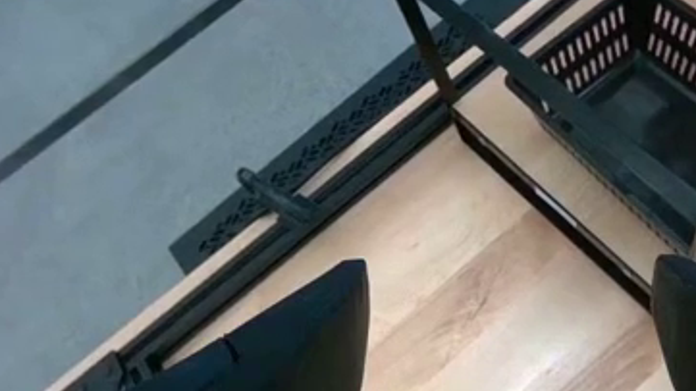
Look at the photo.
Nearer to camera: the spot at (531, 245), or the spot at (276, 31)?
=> The spot at (531, 245)
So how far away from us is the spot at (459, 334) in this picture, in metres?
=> 0.40 m
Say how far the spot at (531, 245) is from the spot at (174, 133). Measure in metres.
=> 1.50 m
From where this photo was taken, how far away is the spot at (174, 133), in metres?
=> 1.78 m
